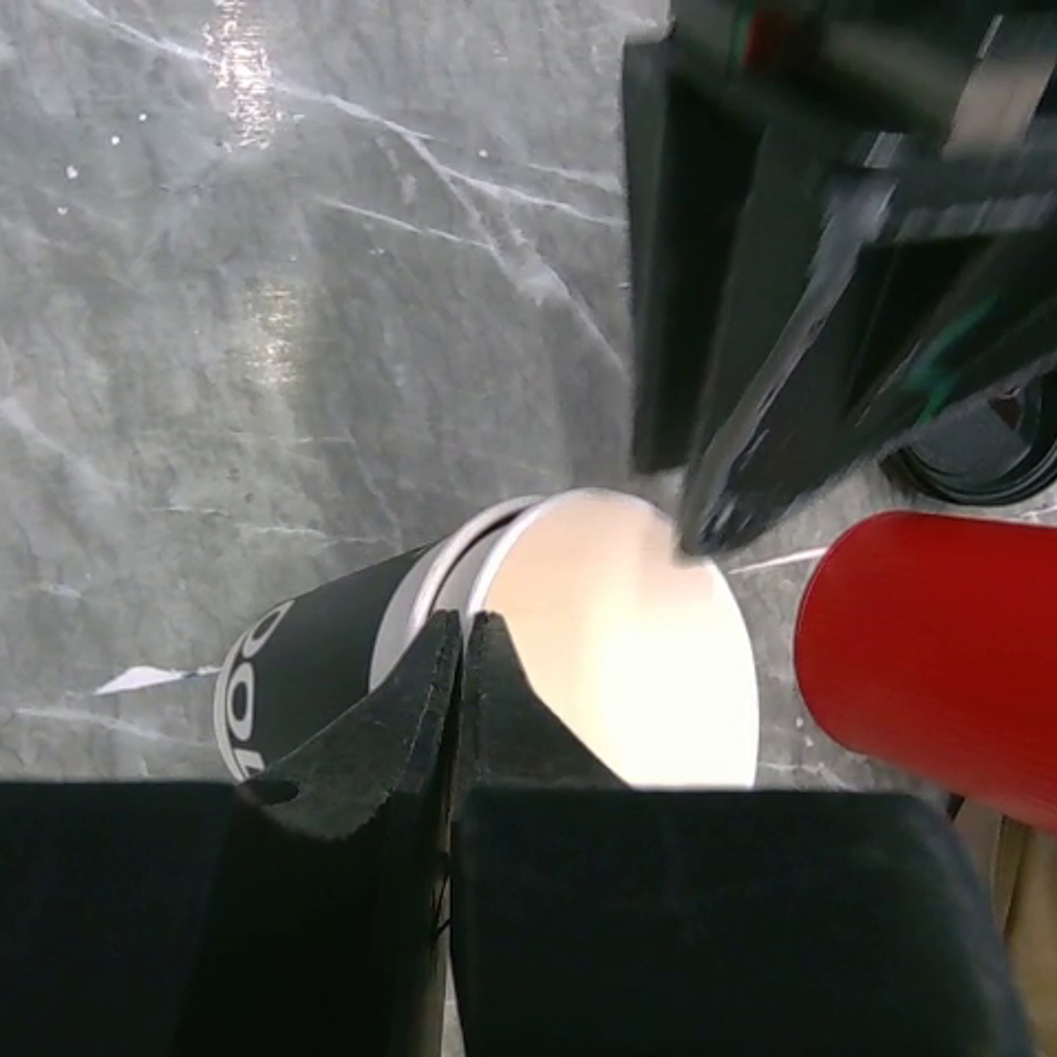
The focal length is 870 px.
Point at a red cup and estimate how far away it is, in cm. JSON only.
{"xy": [1002, 660], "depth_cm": 27.3}
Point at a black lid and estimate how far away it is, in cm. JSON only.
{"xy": [998, 453], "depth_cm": 35.8}
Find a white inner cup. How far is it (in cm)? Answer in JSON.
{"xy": [625, 627], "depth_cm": 20.7}
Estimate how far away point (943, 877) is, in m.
0.032
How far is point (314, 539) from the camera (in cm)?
27.9
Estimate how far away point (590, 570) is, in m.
0.197
